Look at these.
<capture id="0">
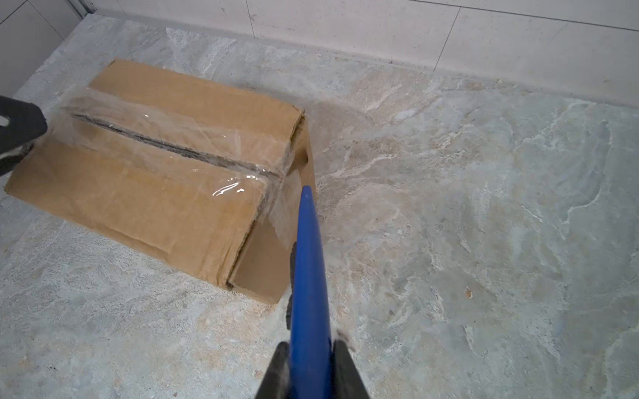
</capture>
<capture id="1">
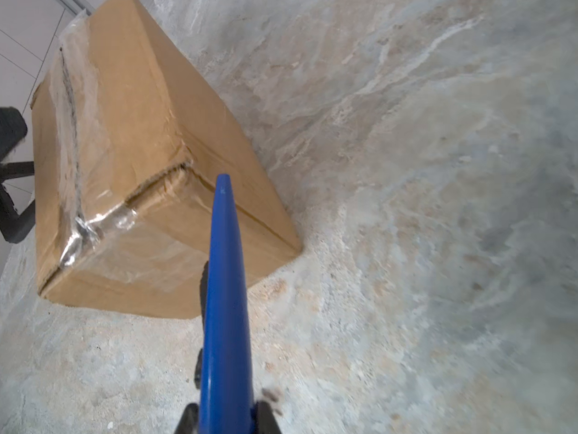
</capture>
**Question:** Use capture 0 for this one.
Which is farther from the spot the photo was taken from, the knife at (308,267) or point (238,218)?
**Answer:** point (238,218)

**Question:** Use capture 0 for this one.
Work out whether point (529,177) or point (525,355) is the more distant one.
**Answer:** point (529,177)

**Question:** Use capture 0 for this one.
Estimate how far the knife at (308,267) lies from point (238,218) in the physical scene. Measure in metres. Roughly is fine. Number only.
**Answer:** 0.07

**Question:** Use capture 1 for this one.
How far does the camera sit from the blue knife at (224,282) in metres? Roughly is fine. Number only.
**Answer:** 0.09

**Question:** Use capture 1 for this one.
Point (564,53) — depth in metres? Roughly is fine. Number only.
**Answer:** 0.26

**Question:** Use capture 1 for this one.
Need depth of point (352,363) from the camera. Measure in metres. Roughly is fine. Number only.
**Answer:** 0.23

